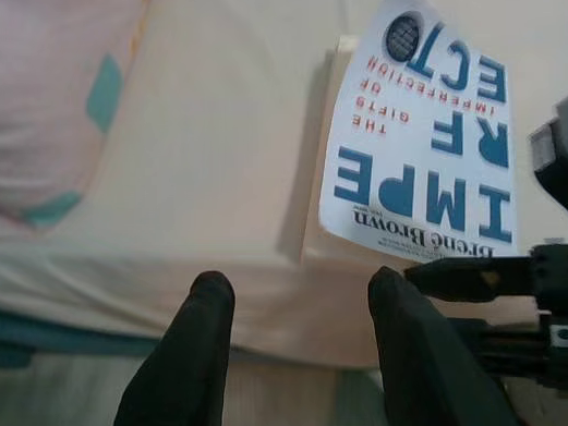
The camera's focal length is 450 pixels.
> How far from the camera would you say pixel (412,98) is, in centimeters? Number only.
31.7
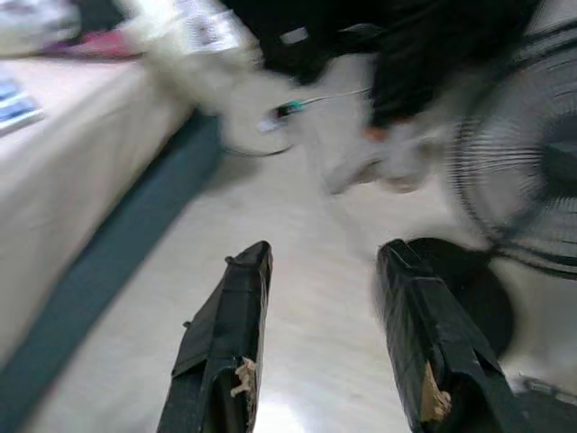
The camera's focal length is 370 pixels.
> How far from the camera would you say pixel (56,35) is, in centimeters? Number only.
55.3
